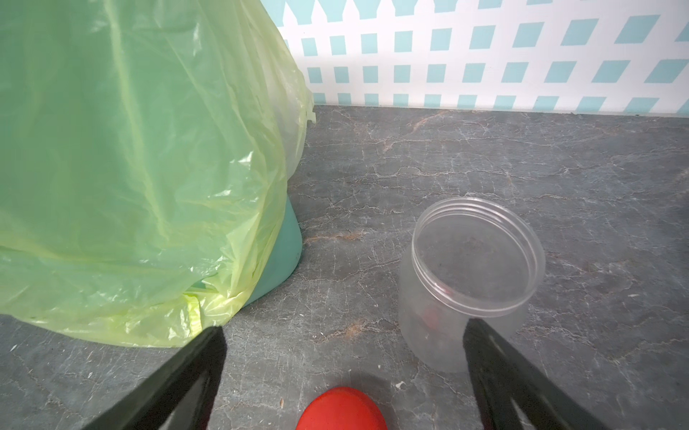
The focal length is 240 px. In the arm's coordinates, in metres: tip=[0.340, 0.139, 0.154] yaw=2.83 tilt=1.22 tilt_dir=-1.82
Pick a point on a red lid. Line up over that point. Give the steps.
Red lid: at (342, 410)
Where the gripper would land: (365, 396)
Error right in the picture ≈ -0.015 m
Error up in the picture ≈ -0.009 m
Picture right, in the arm's axes = (cos(yaw), sin(yaw)) = (cos(2.83), sin(2.83)) = (-0.952, 0.307)
Picture up, in the arm's axes = (-sin(yaw), cos(yaw)) = (-0.307, -0.952)
Move = error right * picture right + error up * picture up = -0.015 * (-0.952, 0.307) + (-0.009) * (-0.307, -0.952) = (0.017, 0.004) m
Goal = tip + move = (0.340, 0.139) + (0.017, 0.004) = (0.357, 0.143) m
Length of the move = sqrt(0.017^2 + 0.004^2) = 0.017 m
Already lined up (within 0.02 m)? 0.017 < 0.02, so yes
